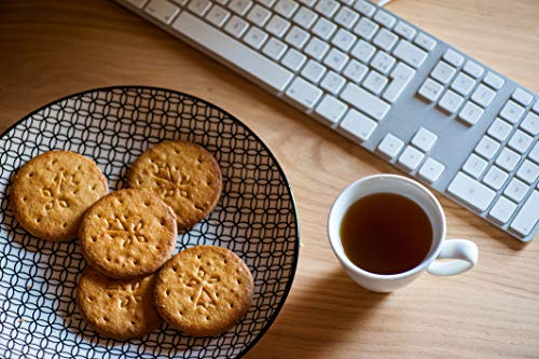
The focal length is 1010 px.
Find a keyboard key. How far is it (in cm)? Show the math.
Pixel: (233, 51)
Edges: (177, 18), (287, 83)
Size in the image = sqrt((287 - 177)^2 + (83 - 18)^2) = 128 px
Real size ≈ 9.8 cm
Depth = focal length * real size / size in the image = 1010 * 9.8 / 128 = 77.3 cm
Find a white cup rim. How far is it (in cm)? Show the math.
Pixel: (386, 276)
Edges: (330, 242), (444, 219)
Size in the image = sqrt((444 - 330)^2 + (242 - 219)^2) = 116 px
Real size ≈ 7.5 cm
Depth = focal length * real size / size in the image = 1010 * 7.5 / 116 = 65.3 cm
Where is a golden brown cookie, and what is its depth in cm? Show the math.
Pixel: (56, 193)
Edges: (21, 223), (93, 162)
Size in the image = sqrt((93 - 21)^2 + (223 - 162)^2) = 94 px
Real size ≈ 6.8 cm
Depth = focal length * real size / size in the image = 1010 * 6.8 / 94 = 73.1 cm
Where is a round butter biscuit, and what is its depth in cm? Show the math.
Pixel: (204, 290)
Edges: (155, 301), (252, 279)
Size in the image = sqrt((252 - 155)^2 + (301 - 279)^2) = 99 px
Real size ≈ 6.8 cm
Depth = focal length * real size / size in the image = 1010 * 6.8 / 99 = 69.4 cm
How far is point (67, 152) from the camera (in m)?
0.740
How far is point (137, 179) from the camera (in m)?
0.735
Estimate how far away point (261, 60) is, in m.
0.769
